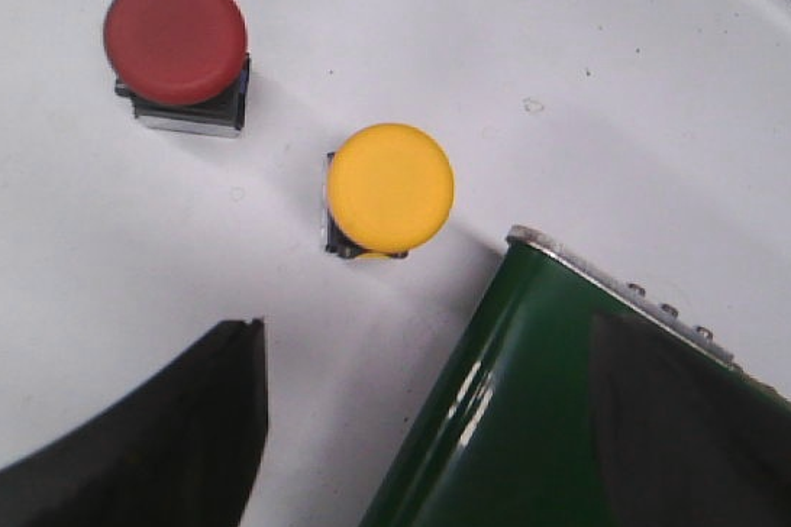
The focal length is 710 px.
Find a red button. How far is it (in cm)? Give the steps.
Pixel: (173, 25)
Edge pixels: (105, 38), (245, 38)
Size in pixels = 245 - 105 = 140 px
Actual size ≈ 3.8 cm
Distance = focal length * actual size / size in pixels = 710 * 3.8 / 140 = 19.3 cm
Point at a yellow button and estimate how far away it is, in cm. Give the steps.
Pixel: (391, 180)
Edge pixels: (390, 123), (390, 252)
Size in pixels = 252 - 123 = 129 px
Actual size ≈ 3.9 cm
Distance = focal length * actual size / size in pixels = 710 * 3.9 / 129 = 21.5 cm
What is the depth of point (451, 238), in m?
0.290
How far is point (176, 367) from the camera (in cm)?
9.9
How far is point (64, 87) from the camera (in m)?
0.262
